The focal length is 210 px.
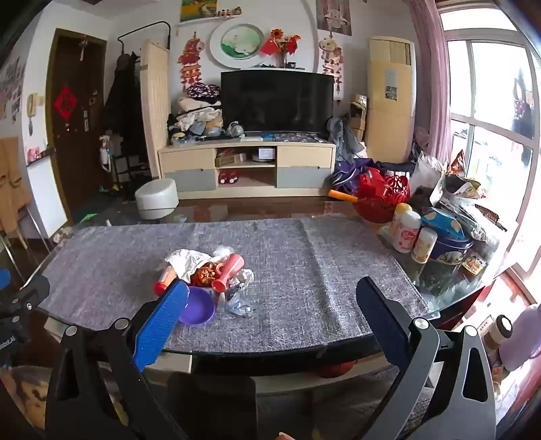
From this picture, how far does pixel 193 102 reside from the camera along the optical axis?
1.600 m

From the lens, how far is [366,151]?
1.791m

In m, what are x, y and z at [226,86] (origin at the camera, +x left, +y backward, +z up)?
(0.407, -1.626, 1.278)

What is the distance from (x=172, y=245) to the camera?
49.9 centimetres

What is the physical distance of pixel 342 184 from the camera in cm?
162.8

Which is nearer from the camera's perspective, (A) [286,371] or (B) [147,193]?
(A) [286,371]

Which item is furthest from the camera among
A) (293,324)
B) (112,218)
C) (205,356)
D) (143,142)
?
(143,142)

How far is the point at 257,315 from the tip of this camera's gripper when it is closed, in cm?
23.5

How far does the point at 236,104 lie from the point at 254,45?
0.708 m

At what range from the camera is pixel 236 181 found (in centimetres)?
180.4

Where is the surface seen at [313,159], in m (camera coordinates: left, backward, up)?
(-0.357, -1.629, 0.513)

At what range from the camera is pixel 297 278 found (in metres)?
0.411

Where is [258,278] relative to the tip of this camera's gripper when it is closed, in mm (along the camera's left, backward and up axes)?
(25, -282, -77)

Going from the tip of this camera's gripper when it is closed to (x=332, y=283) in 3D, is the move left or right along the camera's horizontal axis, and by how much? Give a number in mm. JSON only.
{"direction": "right", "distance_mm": 124}

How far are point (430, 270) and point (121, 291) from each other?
0.726 metres

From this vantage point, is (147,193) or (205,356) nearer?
(205,356)

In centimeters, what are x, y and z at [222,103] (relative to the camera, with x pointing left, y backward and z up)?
(44.1, -169.3, 111.8)

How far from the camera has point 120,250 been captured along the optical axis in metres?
0.469

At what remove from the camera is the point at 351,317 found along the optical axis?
0.318 meters

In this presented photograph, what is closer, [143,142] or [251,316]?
[251,316]

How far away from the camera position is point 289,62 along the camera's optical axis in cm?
163.4

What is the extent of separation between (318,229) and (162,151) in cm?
154.3

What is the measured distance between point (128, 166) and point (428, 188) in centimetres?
246.3

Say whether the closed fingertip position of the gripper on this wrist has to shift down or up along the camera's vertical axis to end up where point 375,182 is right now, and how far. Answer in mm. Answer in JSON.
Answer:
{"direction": "up", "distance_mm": 166}

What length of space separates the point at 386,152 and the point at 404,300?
1.764m

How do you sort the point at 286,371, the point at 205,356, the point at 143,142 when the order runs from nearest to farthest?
1. the point at 205,356
2. the point at 286,371
3. the point at 143,142

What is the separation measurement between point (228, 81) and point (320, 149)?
1.084 meters
